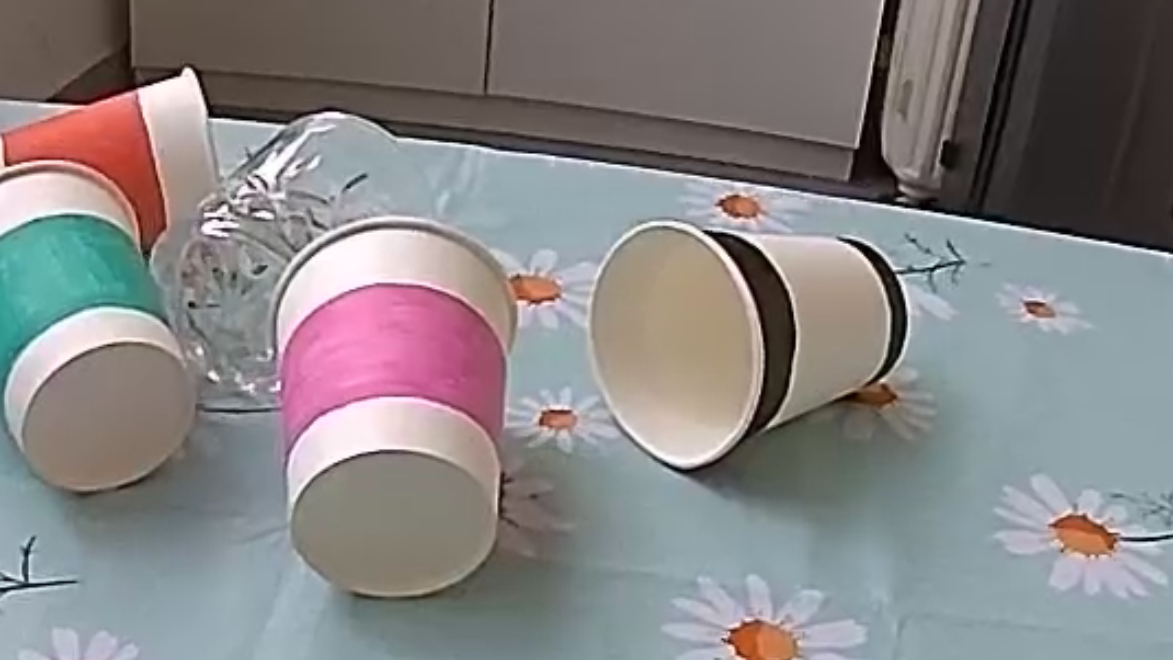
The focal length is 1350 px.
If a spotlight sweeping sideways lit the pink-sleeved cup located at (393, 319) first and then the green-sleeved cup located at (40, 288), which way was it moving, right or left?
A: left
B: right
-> A
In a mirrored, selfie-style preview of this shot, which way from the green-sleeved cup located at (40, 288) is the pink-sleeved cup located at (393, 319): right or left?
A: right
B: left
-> B
